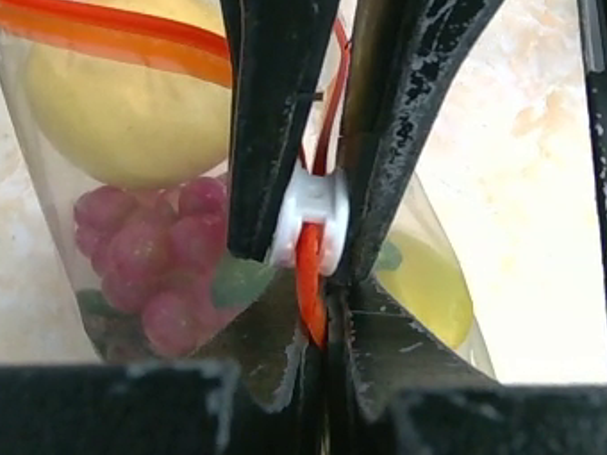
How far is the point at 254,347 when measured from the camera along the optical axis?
0.09 m

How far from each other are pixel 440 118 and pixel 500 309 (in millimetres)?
127

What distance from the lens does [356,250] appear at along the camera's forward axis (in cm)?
10.5

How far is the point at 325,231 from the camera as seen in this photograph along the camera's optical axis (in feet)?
0.32

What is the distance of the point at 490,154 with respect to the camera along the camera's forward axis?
0.42 m

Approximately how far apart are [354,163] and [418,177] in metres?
0.32

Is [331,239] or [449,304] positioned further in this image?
[449,304]

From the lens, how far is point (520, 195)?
0.41m

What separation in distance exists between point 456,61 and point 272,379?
4.1cm

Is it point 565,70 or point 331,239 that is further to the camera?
point 565,70

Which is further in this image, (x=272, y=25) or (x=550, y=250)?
(x=550, y=250)

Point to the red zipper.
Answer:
(104, 24)

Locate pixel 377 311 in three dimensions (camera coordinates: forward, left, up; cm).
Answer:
(10.0, -1.1, -1.2)

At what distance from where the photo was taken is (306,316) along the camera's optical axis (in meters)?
0.10

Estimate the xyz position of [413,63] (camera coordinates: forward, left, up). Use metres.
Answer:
(0.079, -0.013, 0.019)

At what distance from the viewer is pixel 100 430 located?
34 millimetres

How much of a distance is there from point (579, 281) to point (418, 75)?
341 mm

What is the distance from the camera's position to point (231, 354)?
0.283 ft
